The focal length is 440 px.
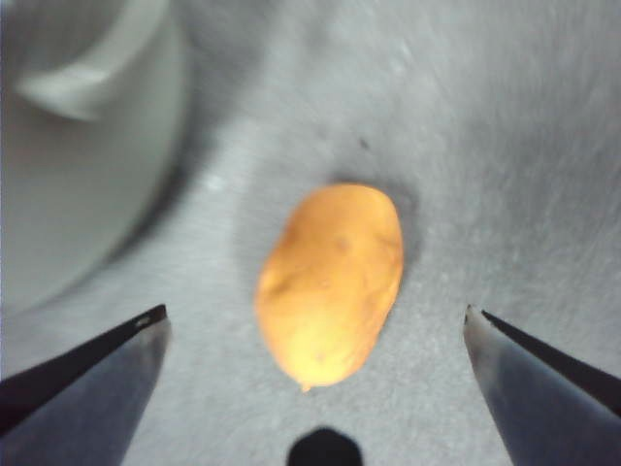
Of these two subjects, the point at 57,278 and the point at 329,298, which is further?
the point at 57,278

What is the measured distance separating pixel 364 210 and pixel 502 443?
0.444ft

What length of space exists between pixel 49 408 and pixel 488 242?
0.673ft

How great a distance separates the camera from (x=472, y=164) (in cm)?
23.5

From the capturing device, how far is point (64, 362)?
0.092 m

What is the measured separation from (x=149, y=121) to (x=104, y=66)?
0.063 m

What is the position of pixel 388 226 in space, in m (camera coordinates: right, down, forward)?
(0.031, -0.002, 0.195)

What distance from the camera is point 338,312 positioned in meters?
0.181

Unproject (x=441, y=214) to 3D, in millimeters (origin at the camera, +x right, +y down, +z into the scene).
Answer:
(66, -9, 234)

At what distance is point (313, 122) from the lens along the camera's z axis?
0.819ft

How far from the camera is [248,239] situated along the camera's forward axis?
0.807 ft

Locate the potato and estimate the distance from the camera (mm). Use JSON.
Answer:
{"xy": [331, 281], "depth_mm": 183}

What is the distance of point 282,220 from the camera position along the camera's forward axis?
24.5cm

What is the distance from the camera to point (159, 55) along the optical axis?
0.659ft

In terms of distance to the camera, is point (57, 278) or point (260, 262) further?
point (260, 262)

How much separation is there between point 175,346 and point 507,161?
0.676ft

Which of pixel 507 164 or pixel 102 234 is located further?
pixel 507 164

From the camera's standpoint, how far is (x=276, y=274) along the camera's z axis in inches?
7.59
